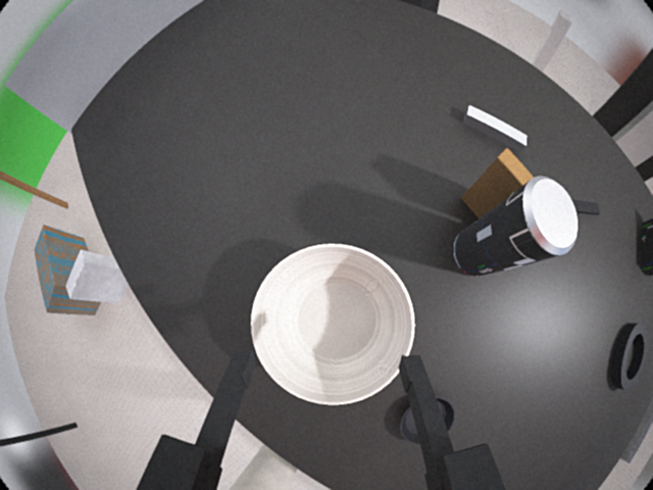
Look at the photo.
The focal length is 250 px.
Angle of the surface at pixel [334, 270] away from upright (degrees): 29
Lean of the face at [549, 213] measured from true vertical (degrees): 90
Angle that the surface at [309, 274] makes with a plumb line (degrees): 28
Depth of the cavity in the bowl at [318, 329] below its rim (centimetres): 5.6
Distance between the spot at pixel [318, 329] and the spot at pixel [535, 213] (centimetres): 20.5
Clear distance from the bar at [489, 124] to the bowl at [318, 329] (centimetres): 23.7
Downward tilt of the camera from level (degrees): 76
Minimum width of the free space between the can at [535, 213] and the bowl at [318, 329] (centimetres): 7.3
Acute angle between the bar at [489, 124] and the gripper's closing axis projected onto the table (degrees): 24
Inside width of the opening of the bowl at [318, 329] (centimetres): 12.3
